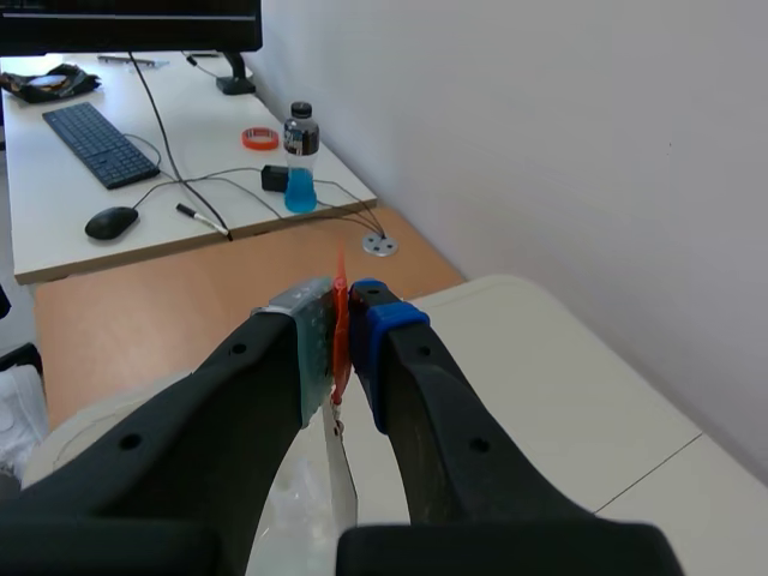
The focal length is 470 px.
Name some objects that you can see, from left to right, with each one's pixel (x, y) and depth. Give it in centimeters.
- black pouch: [65, 81], 127.2 cm
- black keyboard: [102, 148], 107.2 cm
- black computer mouse: [112, 222], 86.7 cm
- red tape roll: [256, 138], 121.0 cm
- black power adapter: [274, 178], 102.8 cm
- plastic bottle: [301, 133], 89.3 cm

